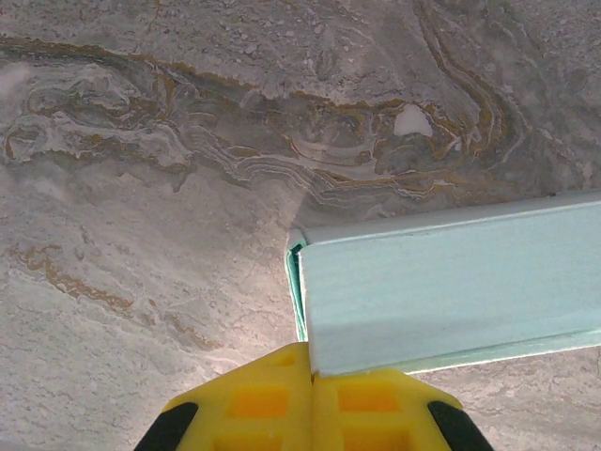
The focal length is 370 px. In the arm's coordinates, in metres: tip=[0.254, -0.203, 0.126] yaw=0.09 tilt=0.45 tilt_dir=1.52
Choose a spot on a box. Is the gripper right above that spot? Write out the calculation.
Box: at (440, 282)
Where the gripper would land: (300, 311)
Gap right in the picture ≈ 0.036 m
Gap up in the picture ≈ 0.020 m
Picture right, in the arm's axes = (cos(yaw), sin(yaw)) = (cos(0.09), sin(0.09)) = (0.996, 0.090)
Picture up, in the arm's axes = (-sin(yaw), cos(yaw)) = (-0.090, 0.996)
Move = gap right × picture right + gap up × picture up = 0.036 × (0.996, 0.090) + 0.020 × (-0.090, 0.996) = (0.034, 0.023) m
New position = tip + move = (0.254, -0.203) + (0.034, 0.023) = (0.288, -0.180) m
Length of the move = √(0.034² + 0.023²) = 0.041 m
Lined up (within 0.02 m)? 0.041 ≥ 0.02, so no
